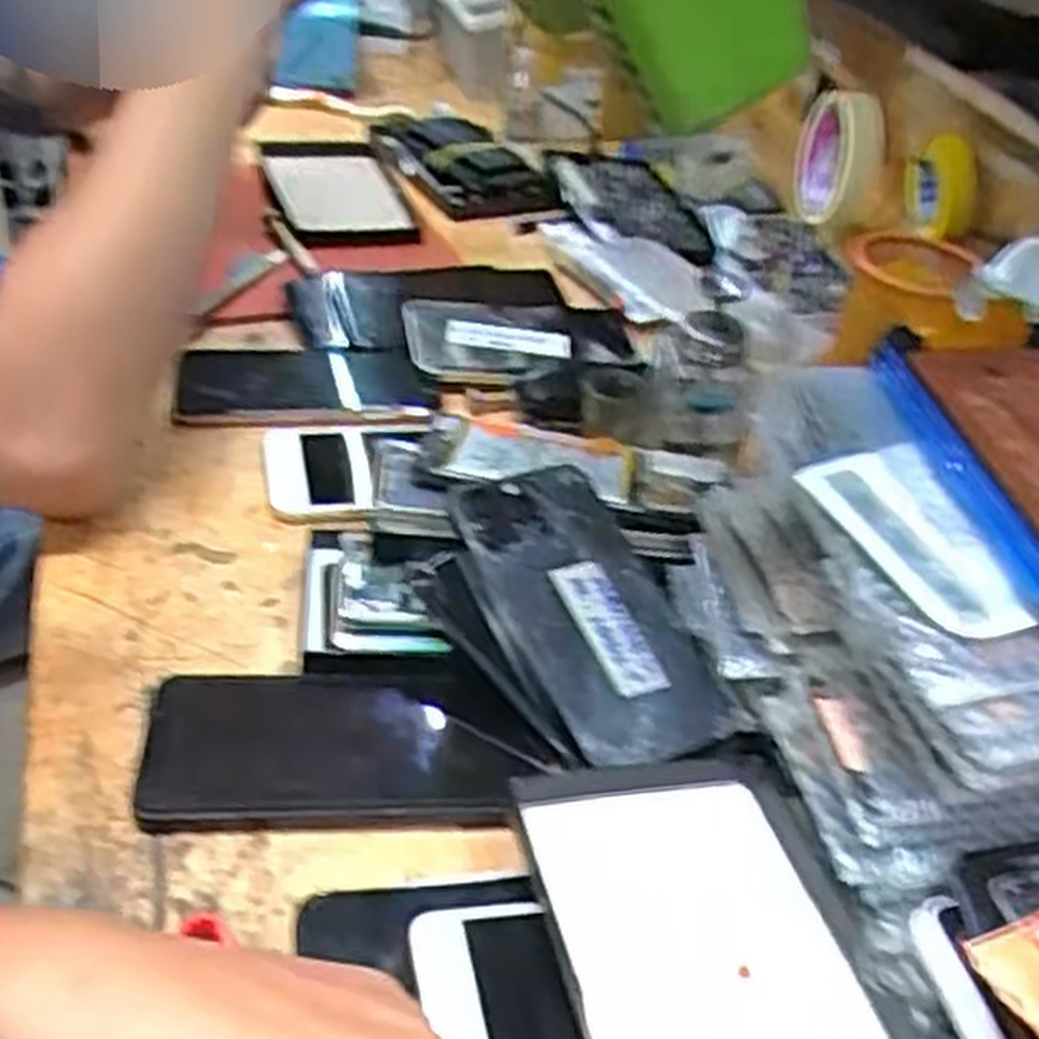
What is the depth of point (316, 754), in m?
0.47
